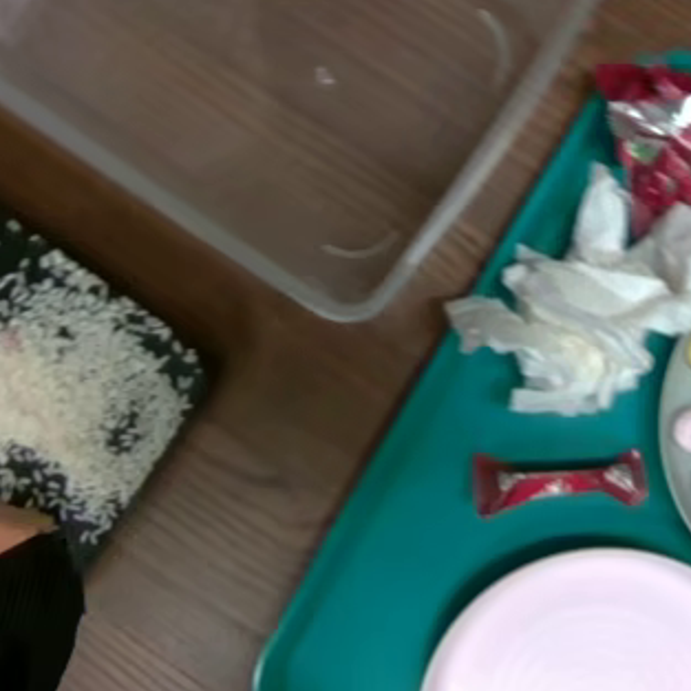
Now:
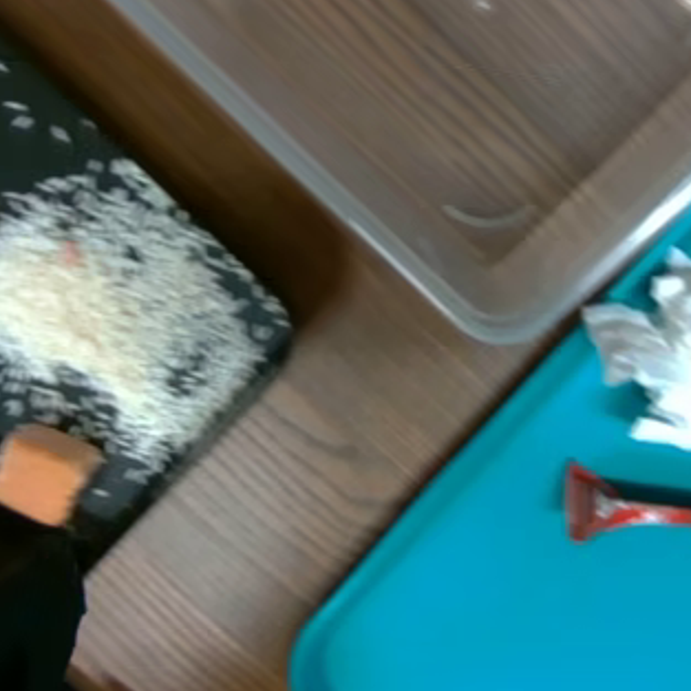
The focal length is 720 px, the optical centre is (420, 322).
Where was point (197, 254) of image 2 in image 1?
[120, 324]
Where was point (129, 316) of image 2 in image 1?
[66, 388]
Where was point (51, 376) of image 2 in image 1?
[3, 456]
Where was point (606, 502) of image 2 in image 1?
[507, 477]
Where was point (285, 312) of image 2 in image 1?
[200, 360]
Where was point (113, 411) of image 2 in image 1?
[62, 479]
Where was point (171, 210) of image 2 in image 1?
[94, 289]
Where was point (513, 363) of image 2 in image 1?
[405, 373]
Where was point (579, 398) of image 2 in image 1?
[468, 394]
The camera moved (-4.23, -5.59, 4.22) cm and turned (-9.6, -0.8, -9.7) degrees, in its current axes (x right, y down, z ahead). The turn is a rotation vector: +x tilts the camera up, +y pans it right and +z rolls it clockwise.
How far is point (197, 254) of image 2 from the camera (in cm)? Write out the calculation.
In image 1: (120, 324)
Lens distortion: small
Corrected for the turn = (120, 324) rotated by (9.6, 0.8, 9.7) degrees = (140, 152)
Disparity in y = 152 − 254 = -102 px
Pixels from centre = 152 − 322 = -170 px
Depth = (focal length × move down − pixels from centre × move ahead) / disparity = (720 × (-5.59) − (-170) × 4.22) / (-102) = (-4024.8 − (-717.4)) / (-102) = -3307.4 / (-102) = 32.4 cm
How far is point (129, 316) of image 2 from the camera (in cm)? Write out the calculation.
In image 1: (66, 388)
Lens distortion: small
Corrected for the turn = (66, 388) rotated by (9.6, 0.8, 9.7) degrees = (81, 208)
Disparity in y = 208 − 316 = -108 px
Pixels from centre = 208 − 322 = -114 px
Depth = (focal length × move down − pixels from centre × move ahead) / disparity = (720 × (-5.59) − (-114) × 4.22) / (-108) = (-4024.8 − (-481.08)) / (-108) = -3543.72 / (-108) = 32.8 cm
